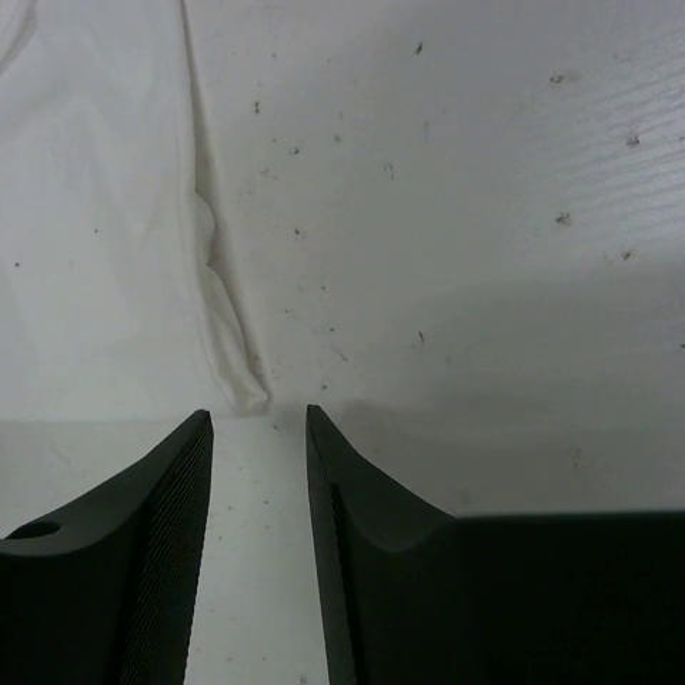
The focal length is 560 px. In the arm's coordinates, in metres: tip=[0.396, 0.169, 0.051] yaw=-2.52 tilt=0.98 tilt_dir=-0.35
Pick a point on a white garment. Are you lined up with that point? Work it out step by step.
White garment: pixel (40, 286)
Spot straight below the gripper: (319, 401)
Error right in the picture: about -0.154 m
Error up in the picture: about 0.036 m
Picture right, in the arm's axes = (cos(yaw), sin(yaw)) = (cos(-2.52), sin(-2.52)) = (-0.813, -0.582)
Picture up, in the arm's axes = (-sin(yaw), cos(yaw)) = (0.582, -0.813)
Move = error right * picture right + error up * picture up = -0.154 * (-0.813, -0.582) + 0.036 * (0.582, -0.813) = (0.146, 0.060) m
Target = tip + move = (0.396, 0.169) + (0.146, 0.060) = (0.542, 0.229) m
Distance to move = sqrt(0.146^2 + 0.060^2) = 0.158 m
Lined up (within 0.02 m)? 0.158 >= 0.02, so no
